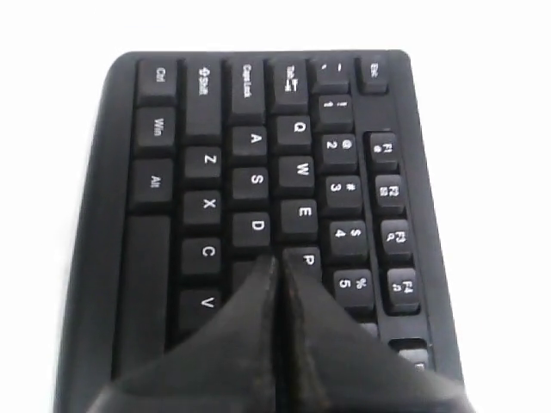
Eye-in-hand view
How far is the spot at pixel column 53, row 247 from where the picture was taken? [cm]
approximately 17.6 cm

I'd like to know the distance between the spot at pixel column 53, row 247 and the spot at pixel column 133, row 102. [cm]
approximately 6.8 cm

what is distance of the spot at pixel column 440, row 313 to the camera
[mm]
approximately 161 mm

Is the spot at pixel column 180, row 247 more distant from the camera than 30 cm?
no

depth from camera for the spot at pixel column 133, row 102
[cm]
approximately 18.4 cm

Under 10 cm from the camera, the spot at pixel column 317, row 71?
no

